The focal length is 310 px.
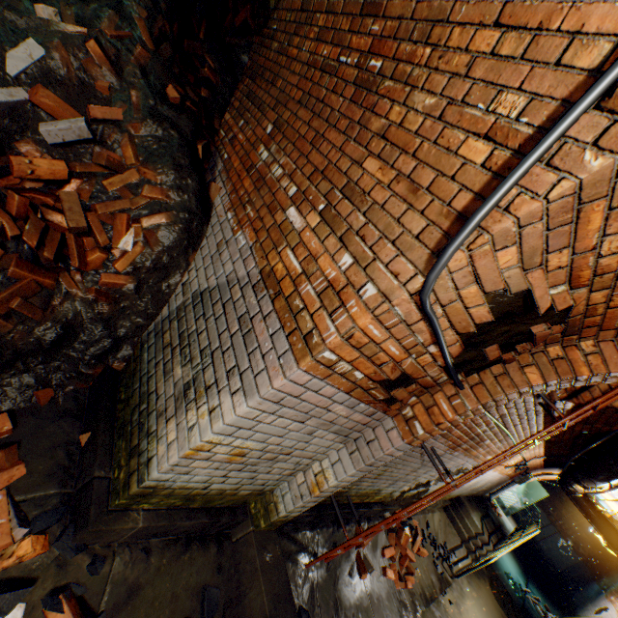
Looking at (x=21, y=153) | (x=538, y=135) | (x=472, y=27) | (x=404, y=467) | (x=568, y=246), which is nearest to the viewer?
(x=538, y=135)

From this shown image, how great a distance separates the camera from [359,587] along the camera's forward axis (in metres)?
4.19

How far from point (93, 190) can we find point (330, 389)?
254 centimetres

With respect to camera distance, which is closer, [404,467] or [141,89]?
[141,89]

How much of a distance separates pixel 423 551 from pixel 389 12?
26.8 feet

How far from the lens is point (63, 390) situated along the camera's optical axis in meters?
2.43

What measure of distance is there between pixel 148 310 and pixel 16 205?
3.50ft

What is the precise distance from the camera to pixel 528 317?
5.72 ft

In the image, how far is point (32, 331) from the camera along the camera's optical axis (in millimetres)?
2207

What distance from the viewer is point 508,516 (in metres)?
15.1

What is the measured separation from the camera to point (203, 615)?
2357 mm

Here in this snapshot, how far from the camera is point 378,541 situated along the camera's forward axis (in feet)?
16.5

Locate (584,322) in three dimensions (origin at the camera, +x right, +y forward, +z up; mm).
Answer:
(1623, 1819, -77)

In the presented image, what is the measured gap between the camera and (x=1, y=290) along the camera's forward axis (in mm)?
2000

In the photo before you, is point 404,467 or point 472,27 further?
point 404,467

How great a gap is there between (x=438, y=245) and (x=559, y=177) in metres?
0.44

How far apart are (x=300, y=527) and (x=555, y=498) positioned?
900 inches

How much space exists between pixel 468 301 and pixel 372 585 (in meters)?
4.99

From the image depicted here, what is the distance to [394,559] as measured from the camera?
17.0ft

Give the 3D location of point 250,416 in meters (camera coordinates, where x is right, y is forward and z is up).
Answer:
(-0.33, 1.75, -0.61)

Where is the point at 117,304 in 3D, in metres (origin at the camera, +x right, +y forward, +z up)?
(-1.60, 2.58, 0.04)

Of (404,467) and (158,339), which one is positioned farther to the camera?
(404,467)

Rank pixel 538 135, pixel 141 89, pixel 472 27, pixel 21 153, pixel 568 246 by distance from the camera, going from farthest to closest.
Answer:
1. pixel 141 89
2. pixel 21 153
3. pixel 472 27
4. pixel 568 246
5. pixel 538 135
